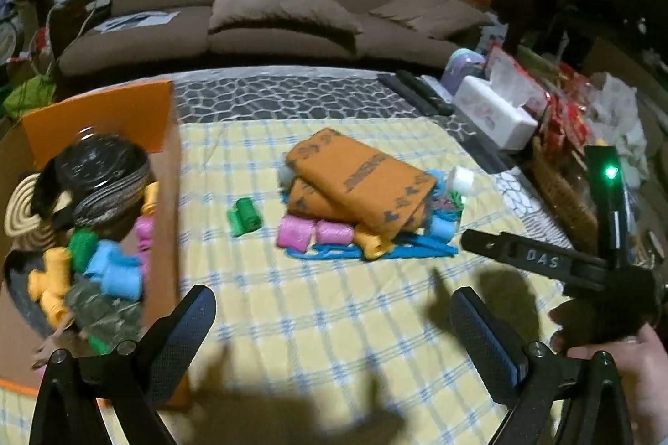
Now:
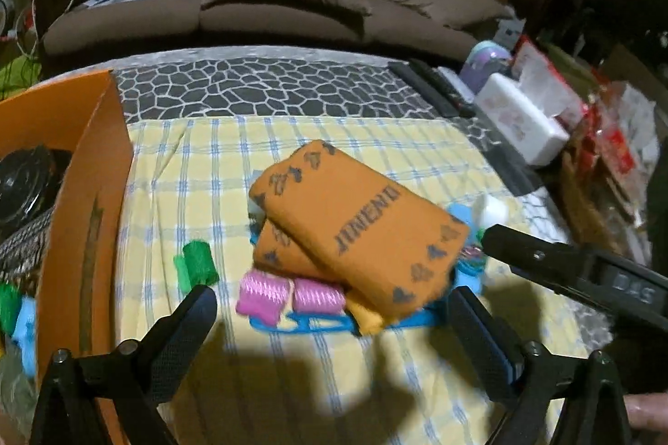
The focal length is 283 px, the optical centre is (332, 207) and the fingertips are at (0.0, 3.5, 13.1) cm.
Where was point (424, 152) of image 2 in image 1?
[408, 141]
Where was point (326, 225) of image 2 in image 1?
[337, 176]
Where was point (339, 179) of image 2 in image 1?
[343, 150]
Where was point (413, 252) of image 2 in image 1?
[396, 191]
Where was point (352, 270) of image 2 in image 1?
[356, 204]
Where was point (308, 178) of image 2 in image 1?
[323, 149]
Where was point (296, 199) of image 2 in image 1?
[316, 162]
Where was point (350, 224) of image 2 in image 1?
[353, 175]
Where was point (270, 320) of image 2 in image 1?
[301, 247]
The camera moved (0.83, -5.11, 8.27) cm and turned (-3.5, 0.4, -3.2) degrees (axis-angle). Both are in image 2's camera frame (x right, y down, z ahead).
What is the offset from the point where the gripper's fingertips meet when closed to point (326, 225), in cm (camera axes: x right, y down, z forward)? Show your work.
Match in image 1: (337, 176)
Lens distortion: small
Corrected for the turn = (337, 176) rotated by (3.5, -0.4, 3.2) degrees = (337, 159)
Disparity in y = 159 − 225 = -66 px
Pixels from centre = 159 − 207 = -48 px
Depth = (focal length × move down − pixels from centre × move ahead) / disparity = (283 × (-5.11) − (-48) × 8.27) / (-66) = (-1446.13 − (-396.96)) / (-66) = -1049.17 / (-66) = 15.9 cm
Right of the camera = (x − centre x) × depth / focal length = (326 − 332) × 15.9 / 283 = -0.3 cm
Down from the camera = (y − centre y) × depth / focal length = (225 − 207) × 15.9 / 283 = 1.0 cm
From the fingertips = (right, down, depth) − fingertips = (-0.3, 1.0, 15.9) − (0.0, 3.5, 13.1) = (-0.3, -2.5, 2.8) cm
Between the fingers? no
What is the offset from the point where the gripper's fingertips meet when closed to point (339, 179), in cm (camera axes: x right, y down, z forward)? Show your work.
Match in image 1: (343, 150)
Lens distortion: small
Corrected for the turn = (343, 150) rotated by (3.5, -0.4, 3.2) degrees = (345, 132)
Disparity in y = 132 − 179 = -47 px
Pixels from centre = 132 − 207 = -75 px
Depth = (focal length × move down − pixels from centre × move ahead) / disparity = (283 × (-5.11) − (-75) × 8.27) / (-47) = (-1446.13 − (-620.25)) / (-47) = -825.88 / (-47) = 17.6 cm
Right of the camera = (x − centre x) × depth / focal length = (339 − 332) × 17.6 / 283 = 0.4 cm
Down from the camera = (y − centre y) × depth / focal length = (179 − 207) × 17.6 / 283 = -1.7 cm
From the fingertips = (right, down, depth) − fingertips = (0.4, -1.7, 17.6) − (0.0, 3.5, 13.1) = (0.4, -5.2, 4.5) cm
Between the fingers? no
